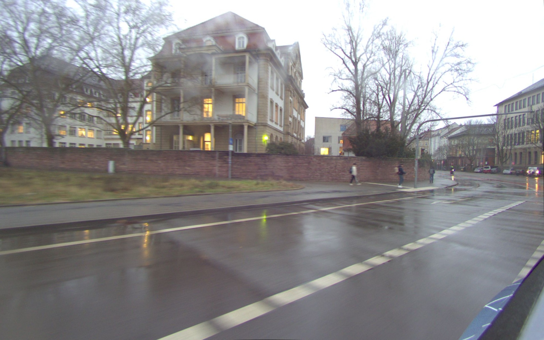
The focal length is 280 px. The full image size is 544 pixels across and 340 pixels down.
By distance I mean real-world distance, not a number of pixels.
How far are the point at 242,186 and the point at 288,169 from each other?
30.2 ft

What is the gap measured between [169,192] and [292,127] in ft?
134

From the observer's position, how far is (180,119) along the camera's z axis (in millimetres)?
36243

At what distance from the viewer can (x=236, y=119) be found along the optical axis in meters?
34.1

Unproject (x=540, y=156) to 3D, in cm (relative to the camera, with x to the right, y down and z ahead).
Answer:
(6301, -236, 6504)

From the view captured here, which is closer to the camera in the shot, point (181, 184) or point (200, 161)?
point (181, 184)

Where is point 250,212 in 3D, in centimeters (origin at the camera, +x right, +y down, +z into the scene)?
(-60, 146, 930)

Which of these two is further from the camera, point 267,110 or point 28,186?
point 267,110

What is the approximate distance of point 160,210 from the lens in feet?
28.1

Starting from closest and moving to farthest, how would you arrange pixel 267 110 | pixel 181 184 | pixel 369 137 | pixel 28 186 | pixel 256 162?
pixel 28 186 → pixel 181 184 → pixel 256 162 → pixel 369 137 → pixel 267 110

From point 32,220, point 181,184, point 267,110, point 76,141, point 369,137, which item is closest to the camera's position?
point 32,220

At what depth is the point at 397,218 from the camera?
8655 mm

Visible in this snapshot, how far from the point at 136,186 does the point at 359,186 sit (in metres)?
14.8

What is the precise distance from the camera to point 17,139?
5735cm

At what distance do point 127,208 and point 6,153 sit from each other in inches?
1429

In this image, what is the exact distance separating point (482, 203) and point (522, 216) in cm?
402

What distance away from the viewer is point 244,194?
13034 millimetres

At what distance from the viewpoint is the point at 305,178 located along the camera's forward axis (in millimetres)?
24641

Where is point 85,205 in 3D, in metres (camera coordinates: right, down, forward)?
(-5.75, 1.18, 8.84)

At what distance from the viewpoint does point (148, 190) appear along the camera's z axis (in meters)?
12.2

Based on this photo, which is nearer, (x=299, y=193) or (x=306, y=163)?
(x=299, y=193)

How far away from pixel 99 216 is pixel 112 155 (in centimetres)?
2218

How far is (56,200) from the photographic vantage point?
30.1 feet
